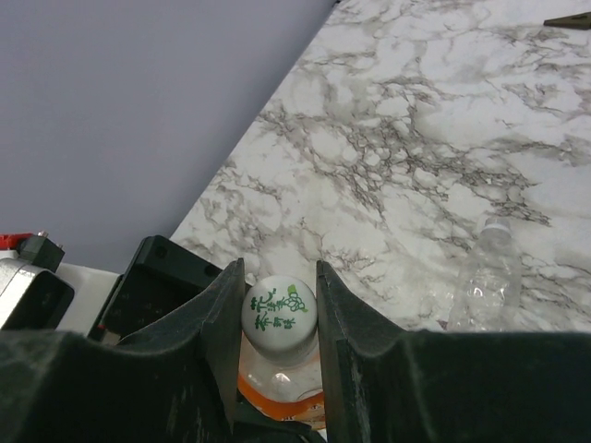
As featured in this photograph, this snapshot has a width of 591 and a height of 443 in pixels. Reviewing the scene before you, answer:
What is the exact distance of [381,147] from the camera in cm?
57.7

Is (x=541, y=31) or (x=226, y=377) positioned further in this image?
(x=541, y=31)

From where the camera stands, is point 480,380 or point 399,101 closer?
point 480,380

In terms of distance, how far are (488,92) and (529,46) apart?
8.7cm

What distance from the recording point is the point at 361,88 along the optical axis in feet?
2.11

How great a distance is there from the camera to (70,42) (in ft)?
1.71

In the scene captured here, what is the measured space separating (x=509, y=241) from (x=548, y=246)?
0.04 metres

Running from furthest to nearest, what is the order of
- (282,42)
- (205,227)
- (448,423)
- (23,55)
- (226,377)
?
(282,42)
(205,227)
(23,55)
(226,377)
(448,423)

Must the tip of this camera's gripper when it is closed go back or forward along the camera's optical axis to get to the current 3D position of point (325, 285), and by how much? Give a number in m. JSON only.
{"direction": "back", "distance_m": 0.036}

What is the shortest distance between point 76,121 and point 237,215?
0.990ft

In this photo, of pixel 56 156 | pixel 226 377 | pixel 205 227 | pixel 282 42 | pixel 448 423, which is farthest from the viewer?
pixel 282 42

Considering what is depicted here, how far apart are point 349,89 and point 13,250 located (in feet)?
1.93

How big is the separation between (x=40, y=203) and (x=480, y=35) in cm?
75.6

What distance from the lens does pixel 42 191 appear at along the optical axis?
58.0cm

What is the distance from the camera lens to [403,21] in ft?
2.13

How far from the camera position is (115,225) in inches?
27.17

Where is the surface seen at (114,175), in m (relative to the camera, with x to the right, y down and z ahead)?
(-0.330, -0.087, 0.647)

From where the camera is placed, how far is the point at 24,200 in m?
0.57

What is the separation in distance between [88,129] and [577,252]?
0.71 m

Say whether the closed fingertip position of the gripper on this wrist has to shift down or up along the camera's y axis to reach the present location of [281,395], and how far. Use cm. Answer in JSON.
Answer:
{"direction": "down", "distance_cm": 5.7}

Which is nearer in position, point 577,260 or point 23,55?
point 577,260

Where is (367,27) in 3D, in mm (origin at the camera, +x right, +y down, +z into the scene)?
(134, -378, 689)

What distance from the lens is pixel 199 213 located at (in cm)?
73.1

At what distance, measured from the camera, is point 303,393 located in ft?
0.52

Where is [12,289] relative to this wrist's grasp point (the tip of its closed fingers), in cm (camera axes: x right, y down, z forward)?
(-12.8, 1.1, 1.8)

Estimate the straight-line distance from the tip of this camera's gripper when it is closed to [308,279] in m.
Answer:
0.41

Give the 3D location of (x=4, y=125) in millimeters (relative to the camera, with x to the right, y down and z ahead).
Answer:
(-420, -140, 510)
